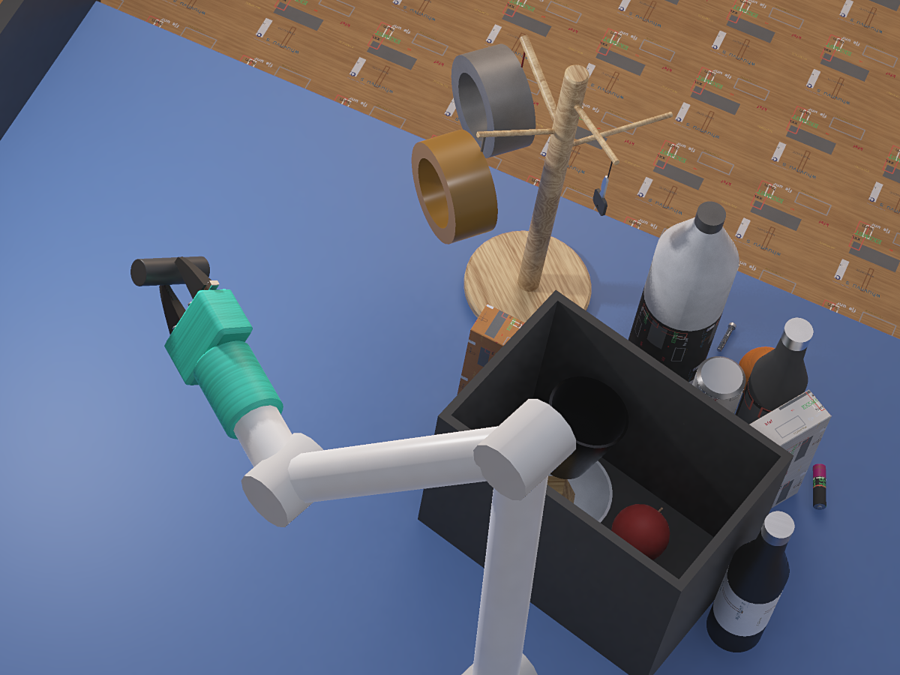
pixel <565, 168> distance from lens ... 2.80 metres
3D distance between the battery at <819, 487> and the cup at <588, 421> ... 0.28 metres
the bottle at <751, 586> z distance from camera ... 2.68 metres
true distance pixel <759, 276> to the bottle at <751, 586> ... 1.38 metres
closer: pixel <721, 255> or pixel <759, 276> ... pixel <721, 255>
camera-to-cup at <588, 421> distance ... 2.81 metres
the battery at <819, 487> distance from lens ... 2.90 metres
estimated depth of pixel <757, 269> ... 4.01 metres
